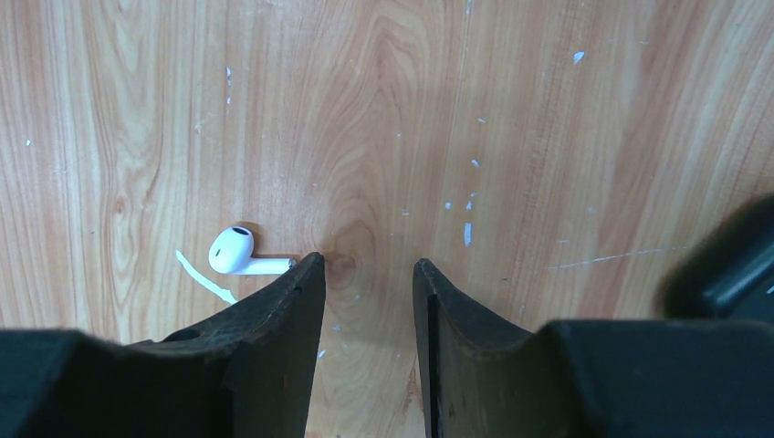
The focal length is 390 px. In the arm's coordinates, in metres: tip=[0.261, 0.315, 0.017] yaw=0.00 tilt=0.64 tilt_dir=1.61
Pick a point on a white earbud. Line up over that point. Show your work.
White earbud: at (232, 260)
Where the gripper would land: (368, 260)
Error right in the picture ~ -0.051 m
Error up in the picture ~ 0.003 m
Picture right, in the arm's axes = (cos(yaw), sin(yaw)) = (cos(0.00), sin(0.00)) = (1.000, 0.000)
Picture up, in the arm's axes = (-sin(yaw), cos(yaw)) = (0.000, 1.000)
Move = error right * picture right + error up * picture up = -0.051 * (1.000, 0.000) + 0.003 * (0.000, 1.000) = (-0.051, 0.003) m
Target = tip + move = (0.261, 0.315) + (-0.051, 0.003) = (0.210, 0.318) m
Distance to move = sqrt((-0.051)**2 + 0.003**2) = 0.051 m
Lined up to begin with (within 0.02 m)? 0.051 >= 0.02, so no
